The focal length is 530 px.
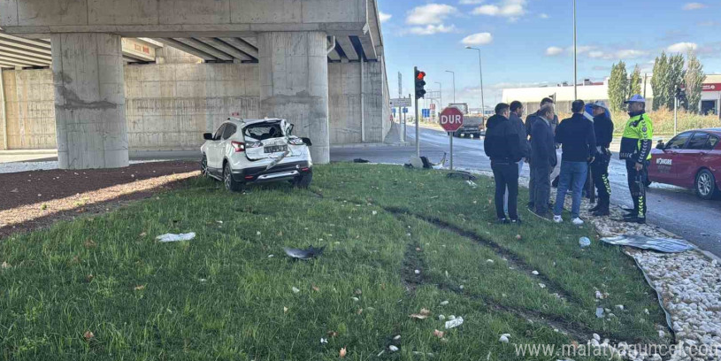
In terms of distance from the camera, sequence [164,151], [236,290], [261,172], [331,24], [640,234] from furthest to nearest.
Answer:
[164,151]
[331,24]
[261,172]
[640,234]
[236,290]

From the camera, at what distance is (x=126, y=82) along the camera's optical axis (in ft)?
112

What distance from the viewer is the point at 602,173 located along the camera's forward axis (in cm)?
890

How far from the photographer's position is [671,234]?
7.80 meters

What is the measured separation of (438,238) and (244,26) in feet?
41.8

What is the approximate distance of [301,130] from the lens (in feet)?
58.1

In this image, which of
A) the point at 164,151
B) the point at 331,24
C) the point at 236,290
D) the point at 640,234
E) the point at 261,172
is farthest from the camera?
the point at 164,151

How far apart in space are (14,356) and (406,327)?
8.57ft

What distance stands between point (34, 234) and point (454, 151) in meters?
22.2

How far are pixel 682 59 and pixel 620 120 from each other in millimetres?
14811

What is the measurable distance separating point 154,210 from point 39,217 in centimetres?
167

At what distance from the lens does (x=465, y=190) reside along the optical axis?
37.9ft

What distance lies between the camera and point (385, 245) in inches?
259

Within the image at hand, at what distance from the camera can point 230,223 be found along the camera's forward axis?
7.40m

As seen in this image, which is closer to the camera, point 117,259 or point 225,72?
point 117,259

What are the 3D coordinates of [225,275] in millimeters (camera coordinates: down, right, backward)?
(911, -1298, -5113)

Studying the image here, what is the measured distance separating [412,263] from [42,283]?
3.63 m

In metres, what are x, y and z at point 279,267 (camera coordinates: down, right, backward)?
(0.90, -0.84, -5.48)

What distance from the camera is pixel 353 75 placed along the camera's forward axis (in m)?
33.6

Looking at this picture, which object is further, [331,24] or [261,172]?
[331,24]

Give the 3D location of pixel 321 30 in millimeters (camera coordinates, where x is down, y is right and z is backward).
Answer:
(-4903, -1275, -17457)

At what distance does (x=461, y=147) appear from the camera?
30.4 metres
